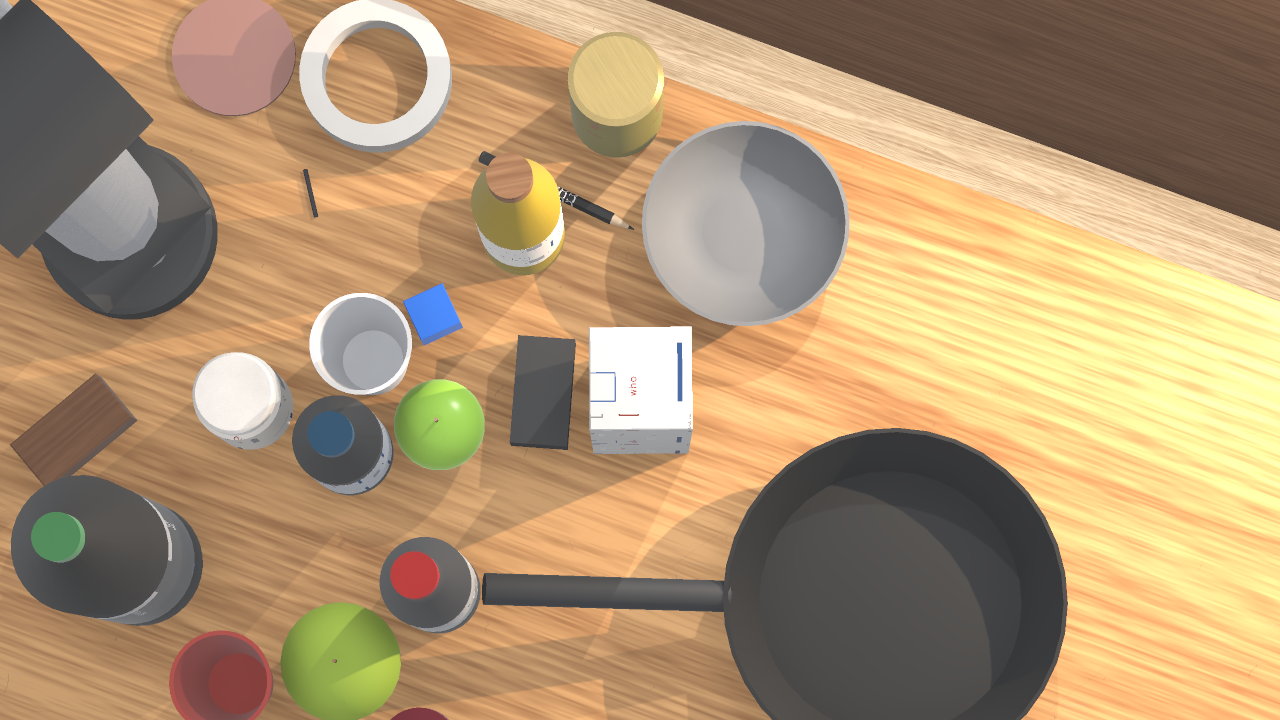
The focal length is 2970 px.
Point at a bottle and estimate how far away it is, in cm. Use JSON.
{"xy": [430, 585], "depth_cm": 188.3}
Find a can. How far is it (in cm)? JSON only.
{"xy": [616, 94], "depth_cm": 203.2}
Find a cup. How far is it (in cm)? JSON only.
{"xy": [220, 678], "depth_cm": 210.1}
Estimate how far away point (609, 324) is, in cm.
213.6
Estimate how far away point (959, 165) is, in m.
3.065
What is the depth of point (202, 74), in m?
2.154
